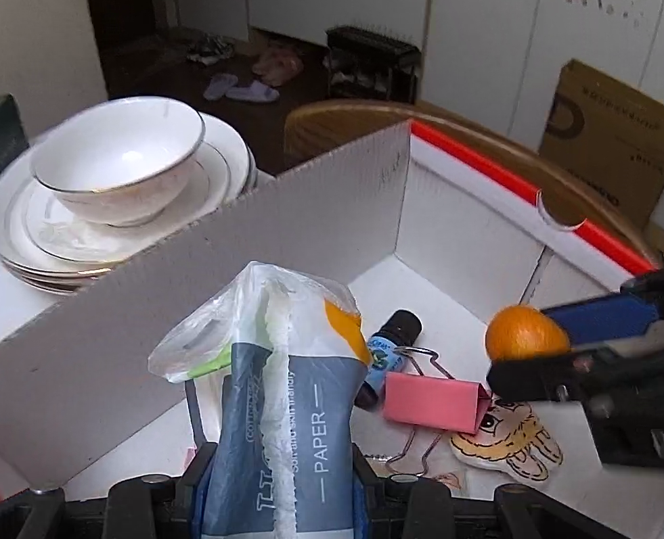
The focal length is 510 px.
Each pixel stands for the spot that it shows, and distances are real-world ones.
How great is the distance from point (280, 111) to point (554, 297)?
76.49 inches

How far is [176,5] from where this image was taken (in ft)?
8.628

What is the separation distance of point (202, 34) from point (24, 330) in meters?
2.908

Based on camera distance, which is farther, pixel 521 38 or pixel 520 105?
pixel 520 105

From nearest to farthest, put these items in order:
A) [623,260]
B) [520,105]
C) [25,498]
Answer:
[25,498] → [623,260] → [520,105]

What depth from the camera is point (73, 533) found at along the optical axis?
78 mm

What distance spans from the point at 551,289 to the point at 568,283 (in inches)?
0.51

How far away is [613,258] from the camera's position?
22.6cm

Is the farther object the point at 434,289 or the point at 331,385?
the point at 434,289

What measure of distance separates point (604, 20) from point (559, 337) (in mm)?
1615

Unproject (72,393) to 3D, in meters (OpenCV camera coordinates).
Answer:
(-0.116, 0.054, 0.201)

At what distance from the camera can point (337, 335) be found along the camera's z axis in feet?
0.424

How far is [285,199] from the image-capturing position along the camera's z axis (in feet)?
0.809

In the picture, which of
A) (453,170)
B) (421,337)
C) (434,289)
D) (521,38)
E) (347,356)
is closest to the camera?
(347,356)

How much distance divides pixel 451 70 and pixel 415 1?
30.5 centimetres

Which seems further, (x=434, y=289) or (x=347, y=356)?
(x=434, y=289)

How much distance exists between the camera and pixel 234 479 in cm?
10.2

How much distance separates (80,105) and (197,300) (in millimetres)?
1159

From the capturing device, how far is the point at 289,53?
2.354m

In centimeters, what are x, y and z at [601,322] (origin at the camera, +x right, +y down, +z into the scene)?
(11.0, 1.8, 18.6)

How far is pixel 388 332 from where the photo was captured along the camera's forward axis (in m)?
0.282

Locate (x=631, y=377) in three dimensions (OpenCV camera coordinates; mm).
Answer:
(81, 26, 117)

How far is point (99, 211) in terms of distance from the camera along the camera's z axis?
0.285 meters
